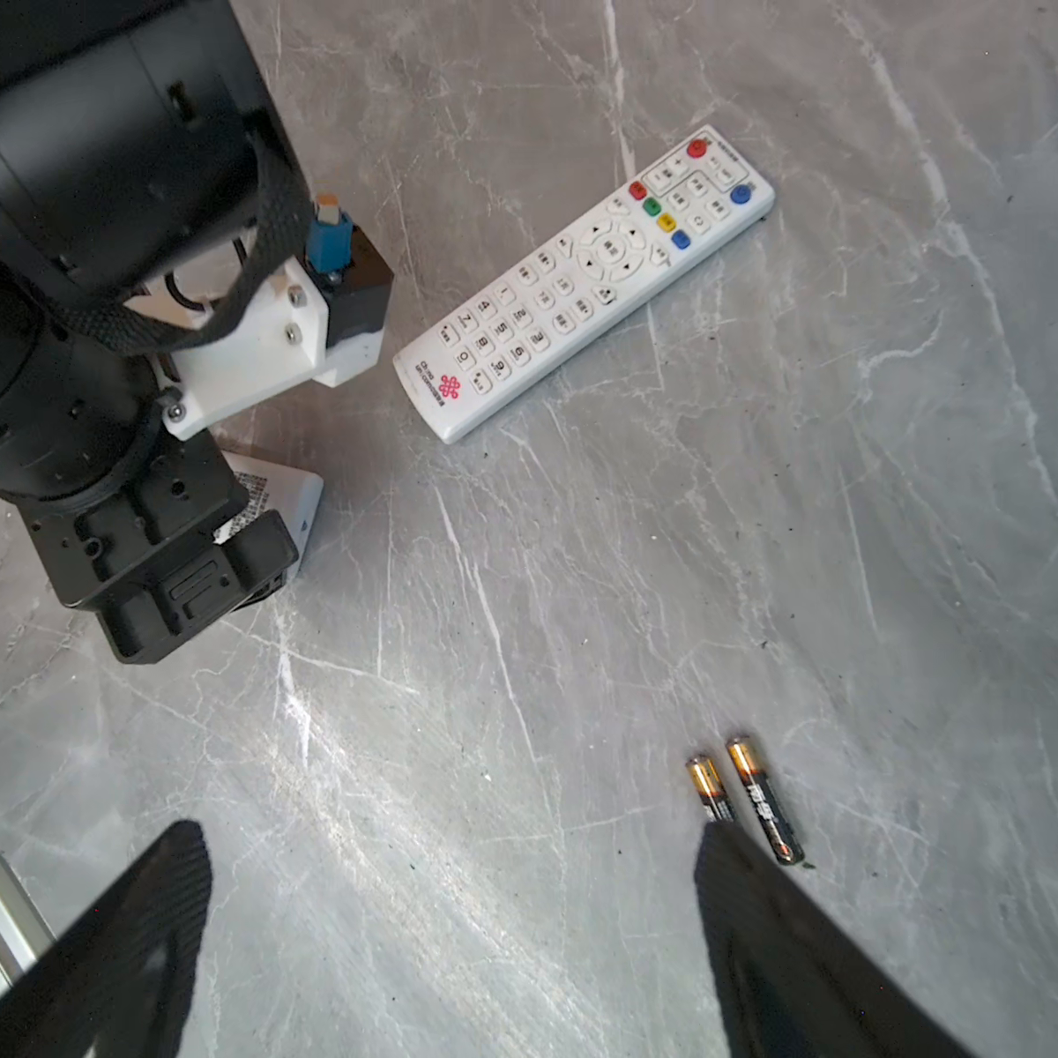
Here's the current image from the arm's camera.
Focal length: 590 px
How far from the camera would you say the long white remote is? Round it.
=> I'd say 27 cm.
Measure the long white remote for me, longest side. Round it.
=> It's about 18 cm long.
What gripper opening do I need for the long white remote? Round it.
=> Around 5 cm, I'd say.
